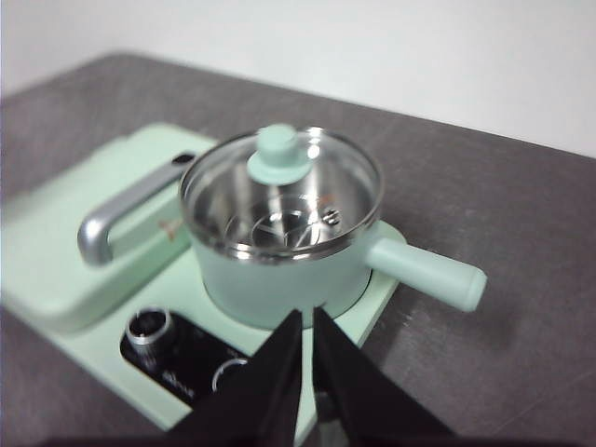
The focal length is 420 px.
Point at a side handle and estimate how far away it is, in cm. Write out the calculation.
Pixel: (427, 272)
Opposite edges: (369, 246), (481, 294)
Size in the image = sqrt((481 - 369)^2 + (294 - 246)^2) = 122 px
Actual size: about 8.2 cm
Depth = focal length * actual size / size in the image = 420 * 8.2 / 122 = 28.2 cm
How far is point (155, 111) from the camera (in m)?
0.742
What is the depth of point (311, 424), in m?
0.286
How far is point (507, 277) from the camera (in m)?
0.437
